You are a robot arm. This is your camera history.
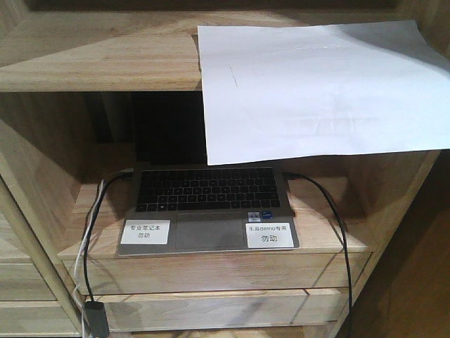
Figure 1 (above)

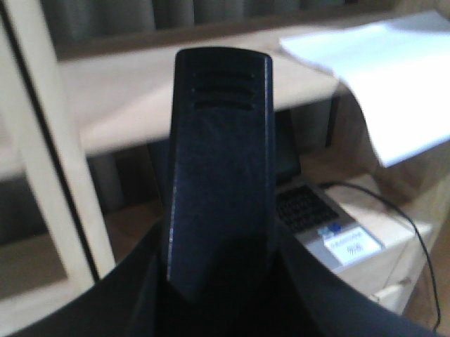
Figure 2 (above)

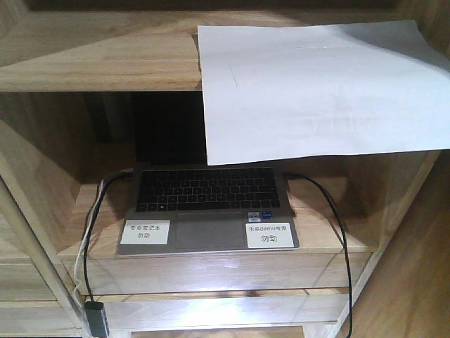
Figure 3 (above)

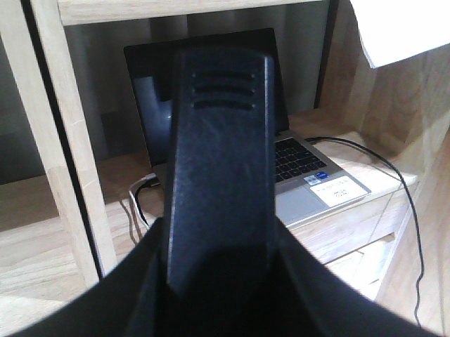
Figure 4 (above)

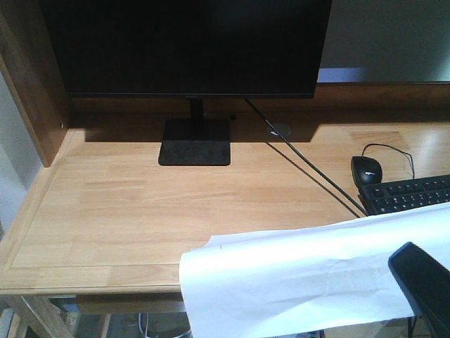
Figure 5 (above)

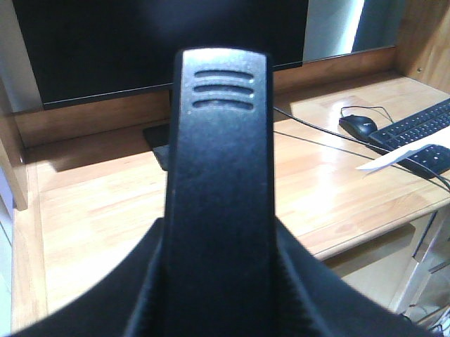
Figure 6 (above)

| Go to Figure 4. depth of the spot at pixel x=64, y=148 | 12.4 inches |
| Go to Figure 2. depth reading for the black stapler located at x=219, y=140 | 3.8 inches |
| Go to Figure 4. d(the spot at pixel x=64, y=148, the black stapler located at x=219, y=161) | 10.4 inches |
